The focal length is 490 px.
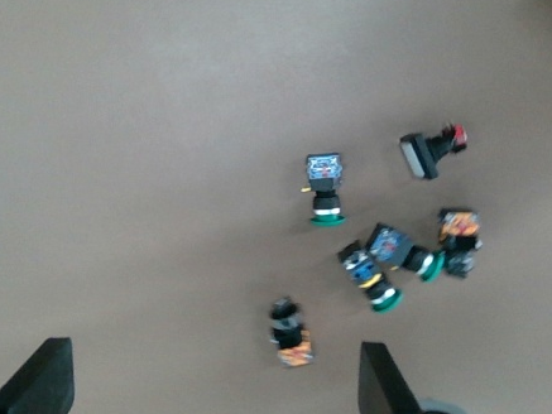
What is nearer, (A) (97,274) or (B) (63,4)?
(B) (63,4)

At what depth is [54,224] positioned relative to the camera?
0.571 meters

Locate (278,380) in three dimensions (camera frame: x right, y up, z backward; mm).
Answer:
(2, -212, -613)

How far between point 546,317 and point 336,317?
242 millimetres

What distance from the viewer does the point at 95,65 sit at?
527 millimetres

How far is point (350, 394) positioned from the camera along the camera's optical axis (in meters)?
0.615

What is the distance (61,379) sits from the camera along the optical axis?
0.469ft

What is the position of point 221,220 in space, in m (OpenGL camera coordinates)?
(-0.063, -0.015, -0.567)

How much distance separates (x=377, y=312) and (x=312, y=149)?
208 millimetres

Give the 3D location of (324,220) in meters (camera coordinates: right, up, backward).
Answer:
(0.052, -0.014, -0.538)

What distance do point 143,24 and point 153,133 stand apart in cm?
11.9

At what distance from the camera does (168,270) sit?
1.910 ft

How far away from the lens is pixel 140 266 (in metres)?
0.582

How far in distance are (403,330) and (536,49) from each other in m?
0.345

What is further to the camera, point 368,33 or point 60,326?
point 60,326

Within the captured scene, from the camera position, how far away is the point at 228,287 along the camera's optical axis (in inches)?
23.06

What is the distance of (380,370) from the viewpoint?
0.132 metres

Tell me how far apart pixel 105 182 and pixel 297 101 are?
23.9 centimetres

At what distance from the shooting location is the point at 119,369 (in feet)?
2.014

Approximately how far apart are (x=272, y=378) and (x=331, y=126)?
1.030 ft

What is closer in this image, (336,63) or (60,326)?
(336,63)
